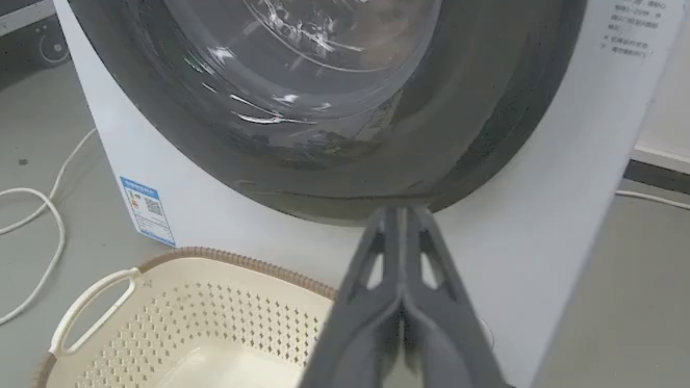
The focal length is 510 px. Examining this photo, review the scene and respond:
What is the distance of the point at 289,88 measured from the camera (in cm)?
52.8

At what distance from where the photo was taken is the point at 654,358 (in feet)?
2.12

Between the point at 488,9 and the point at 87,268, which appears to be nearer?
the point at 488,9

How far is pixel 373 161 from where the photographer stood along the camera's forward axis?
0.43 metres

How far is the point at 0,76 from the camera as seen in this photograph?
1.32 metres

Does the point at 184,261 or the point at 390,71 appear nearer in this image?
the point at 390,71

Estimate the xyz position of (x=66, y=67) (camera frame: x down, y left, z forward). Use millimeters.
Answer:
(-324, 708, 1352)

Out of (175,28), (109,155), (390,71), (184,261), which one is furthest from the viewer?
(109,155)

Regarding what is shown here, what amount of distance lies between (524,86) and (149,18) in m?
0.38

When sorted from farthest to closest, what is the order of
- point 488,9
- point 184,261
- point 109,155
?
point 109,155 → point 184,261 → point 488,9

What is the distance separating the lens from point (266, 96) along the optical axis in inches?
20.65

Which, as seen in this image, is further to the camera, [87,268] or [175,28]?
[87,268]

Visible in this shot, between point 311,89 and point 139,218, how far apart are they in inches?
15.74

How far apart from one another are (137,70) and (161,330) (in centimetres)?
30.7

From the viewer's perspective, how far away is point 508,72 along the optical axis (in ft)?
1.07

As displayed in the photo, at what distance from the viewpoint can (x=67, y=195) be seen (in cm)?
94.4

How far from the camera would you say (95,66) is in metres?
0.61

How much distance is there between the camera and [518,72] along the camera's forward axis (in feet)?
1.06

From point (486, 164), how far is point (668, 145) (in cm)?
68.3

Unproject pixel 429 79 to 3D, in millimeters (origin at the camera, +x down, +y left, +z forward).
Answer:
(-85, -63, 374)

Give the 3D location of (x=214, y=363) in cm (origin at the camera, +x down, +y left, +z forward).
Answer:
(21.5, 16.3, 66.1)

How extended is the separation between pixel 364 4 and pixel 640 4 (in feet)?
0.73

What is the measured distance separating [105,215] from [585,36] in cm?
81.0
